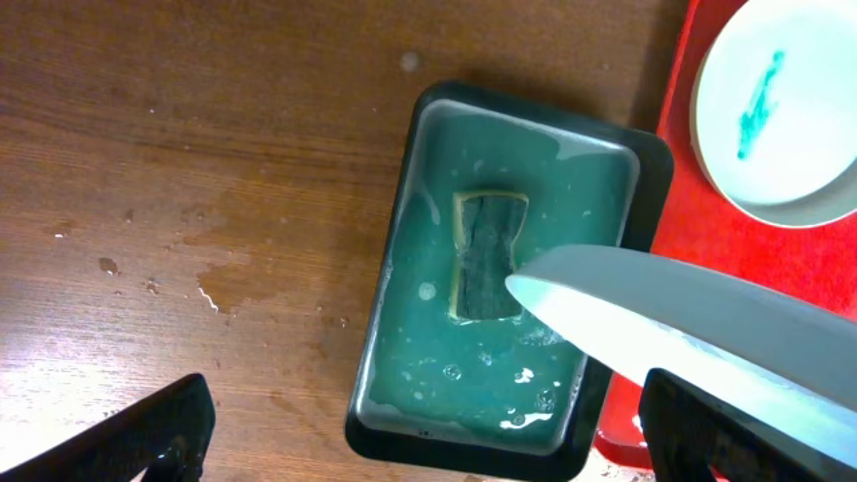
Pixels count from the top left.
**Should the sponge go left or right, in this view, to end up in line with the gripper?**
Left.

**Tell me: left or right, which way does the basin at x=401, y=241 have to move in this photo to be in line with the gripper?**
Right.

